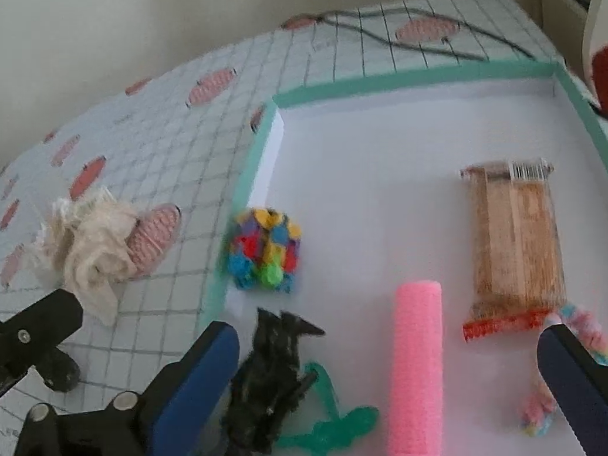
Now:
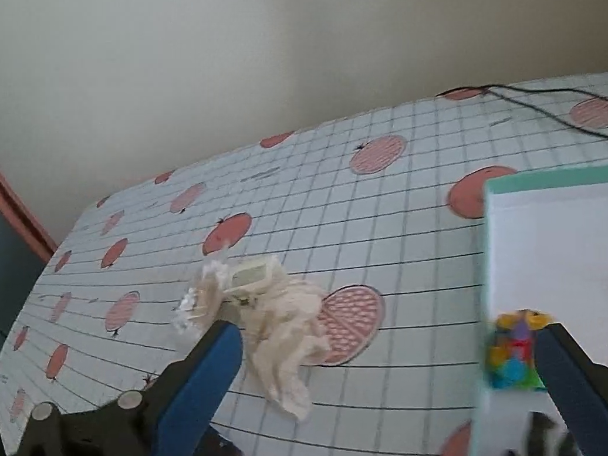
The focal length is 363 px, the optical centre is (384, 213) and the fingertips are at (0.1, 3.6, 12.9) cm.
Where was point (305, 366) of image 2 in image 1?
[120, 281]
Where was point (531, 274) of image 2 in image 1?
[300, 181]
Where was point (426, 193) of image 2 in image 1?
[237, 117]
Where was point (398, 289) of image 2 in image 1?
[193, 205]
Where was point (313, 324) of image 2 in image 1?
[115, 240]
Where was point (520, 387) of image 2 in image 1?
[257, 285]
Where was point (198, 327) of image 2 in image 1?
[48, 259]
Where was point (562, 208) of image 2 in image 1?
[349, 117]
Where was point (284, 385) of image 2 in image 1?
[99, 297]
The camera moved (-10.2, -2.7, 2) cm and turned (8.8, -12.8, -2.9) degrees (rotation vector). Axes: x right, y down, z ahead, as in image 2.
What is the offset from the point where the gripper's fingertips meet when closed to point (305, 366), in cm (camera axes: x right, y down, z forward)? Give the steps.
Match in image 1: (120, 281)
Lens distortion: too large to triangulate
Depth by eye ≈ 24.1 cm
Right of the camera ≈ -5.7 cm
Down from the camera ≈ 11.0 cm
From the fingertips = (right, down, depth) - fingertips = (-5.7, 11.0, 24.1) - (0.1, 3.6, 12.9) = (-5.8, 7.4, 11.2) cm
Between the fingers? no
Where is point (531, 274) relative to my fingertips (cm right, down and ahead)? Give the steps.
Match in image 1: (300, 181)
Lens distortion: too large to triangulate
Depth by eye ≈ 23.3 cm
Right of the camera ≈ 10.1 cm
Down from the camera ≈ 4.2 cm
From the fingertips = (right, down, depth) - fingertips = (10.1, 4.2, 23.3) - (0.1, 3.6, 12.9) = (10.0, 0.6, 10.4) cm
Between the fingers? no
